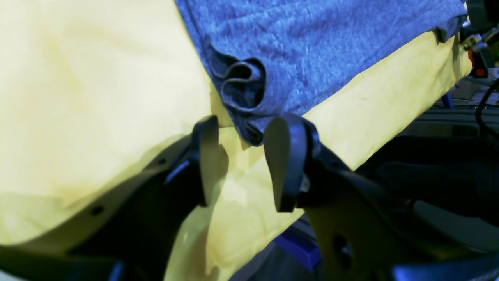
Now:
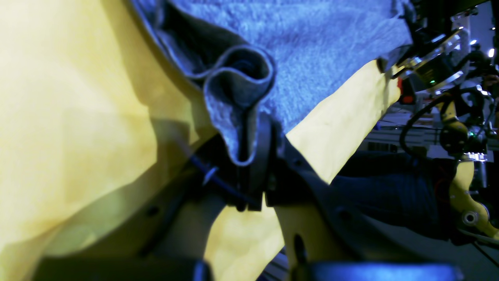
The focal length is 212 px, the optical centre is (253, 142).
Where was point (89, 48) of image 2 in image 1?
[189, 52]
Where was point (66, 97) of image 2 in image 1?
[180, 80]
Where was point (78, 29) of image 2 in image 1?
[184, 42]
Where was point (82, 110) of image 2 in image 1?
[187, 87]
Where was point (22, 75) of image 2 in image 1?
[162, 69]
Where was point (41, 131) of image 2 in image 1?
[170, 99]
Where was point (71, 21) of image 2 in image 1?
[181, 39]
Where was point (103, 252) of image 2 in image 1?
on the gripper
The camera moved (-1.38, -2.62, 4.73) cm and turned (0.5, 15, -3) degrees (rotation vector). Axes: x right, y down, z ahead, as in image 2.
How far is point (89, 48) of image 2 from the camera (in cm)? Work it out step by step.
Match in image 1: (189, 52)
Lens distortion: small
Corrected for the turn = (189, 52) rotated by (-0.5, -15, 3) degrees = (128, 38)
Shift in x = 128 - 89 = 39 px
Pixels from centre = 128 - 253 = -125 px
Depth = (focal length × move right - pixels from centre × move ahead) / shift = (212 × (-1.38) - (-125) × 4.73) / 39 = (-292.56 - (-591.25)) / 39 = 298.69 / 39 = 7.7 cm
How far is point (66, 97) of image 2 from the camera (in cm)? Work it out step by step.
Match in image 1: (180, 80)
Lens distortion: small
Corrected for the turn = (180, 80) rotated by (-0.5, -15, 3) degrees = (114, 68)
Shift in x = 114 - 66 = 48 px
Pixels from centre = 114 - 253 = -139 px
Depth = (focal length × move right - pixels from centre × move ahead) / shift = (212 × (-1.38) - (-139) × 4.73) / 48 = (-292.56 - (-657.47)) / 48 = 364.91 / 48 = 7.6 cm
